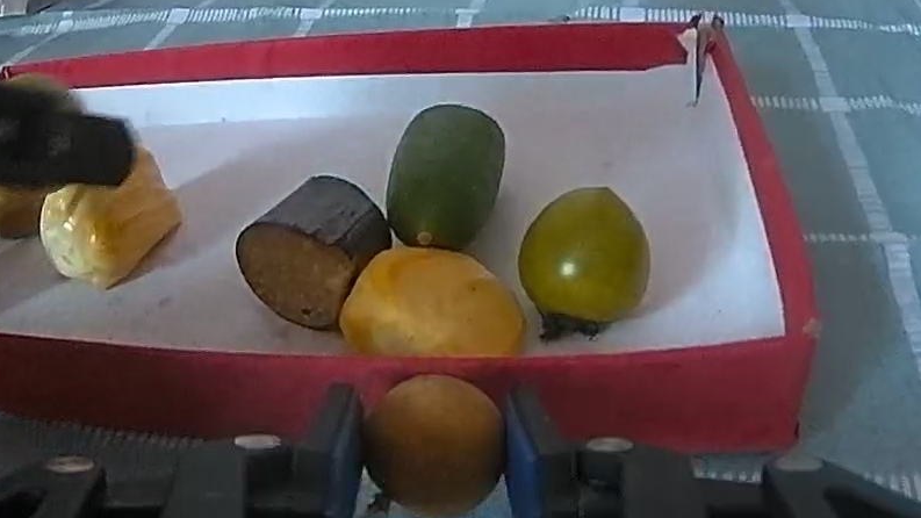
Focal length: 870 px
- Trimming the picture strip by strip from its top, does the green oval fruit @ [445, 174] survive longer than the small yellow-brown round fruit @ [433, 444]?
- No
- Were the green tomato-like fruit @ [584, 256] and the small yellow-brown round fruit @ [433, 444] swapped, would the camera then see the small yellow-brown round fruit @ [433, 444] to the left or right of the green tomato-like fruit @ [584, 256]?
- Right
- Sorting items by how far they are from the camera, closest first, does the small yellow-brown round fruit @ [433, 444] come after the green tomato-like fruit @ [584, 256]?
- No
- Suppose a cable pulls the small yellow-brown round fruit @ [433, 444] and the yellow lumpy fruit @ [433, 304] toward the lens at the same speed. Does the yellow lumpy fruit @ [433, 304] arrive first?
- No
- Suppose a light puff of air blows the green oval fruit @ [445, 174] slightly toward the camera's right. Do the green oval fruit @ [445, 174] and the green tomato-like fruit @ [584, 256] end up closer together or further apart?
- Closer together
